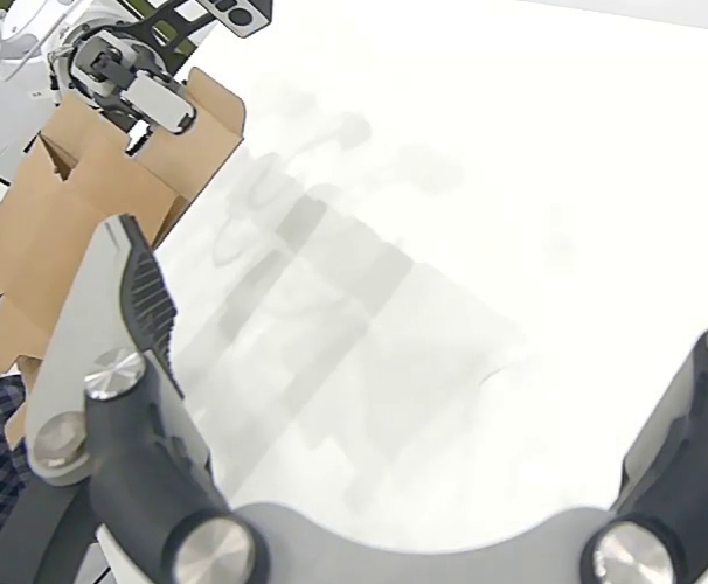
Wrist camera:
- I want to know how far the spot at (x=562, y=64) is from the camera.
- Close to 16.4 in.
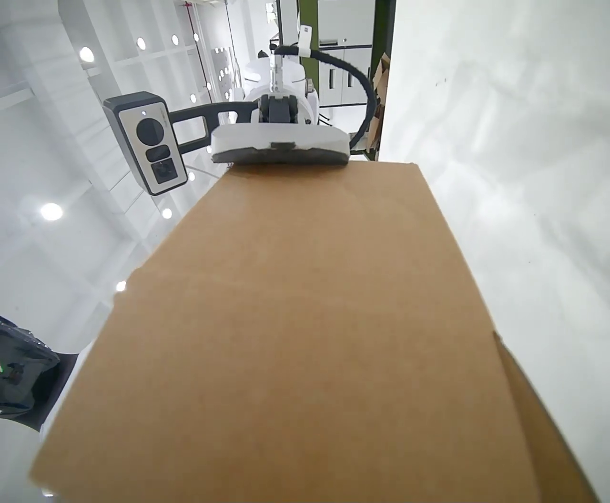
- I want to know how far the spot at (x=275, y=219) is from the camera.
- Close to 2.7 in.
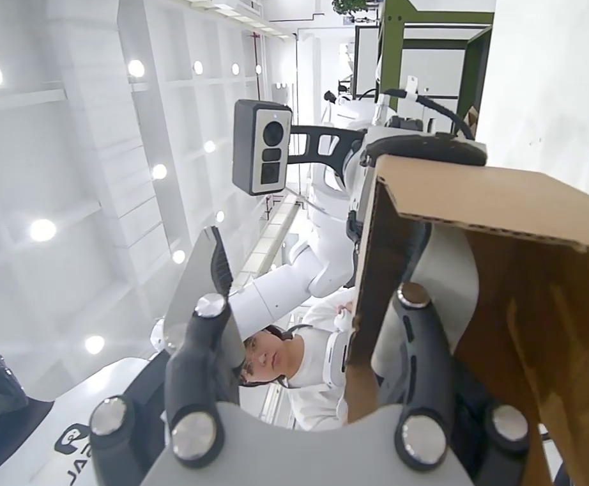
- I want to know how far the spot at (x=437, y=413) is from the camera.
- Close to 2.4 in.
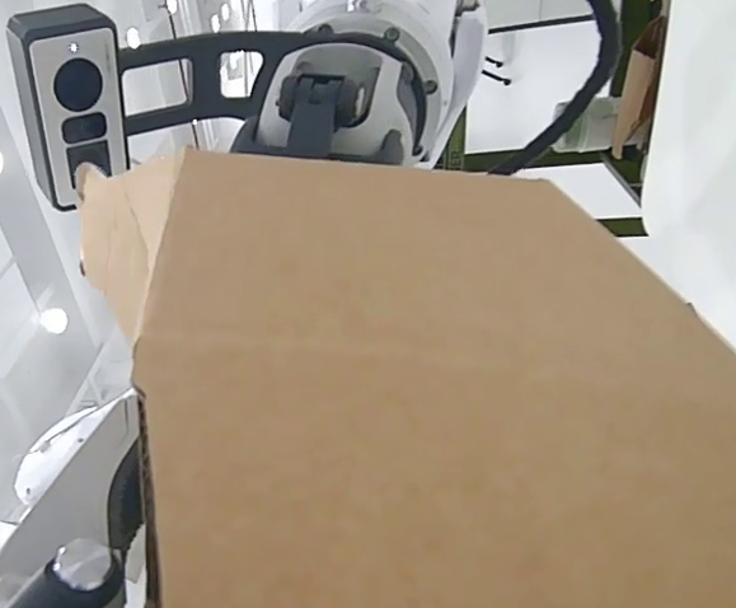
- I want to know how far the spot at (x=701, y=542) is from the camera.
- Close to 3.5 in.
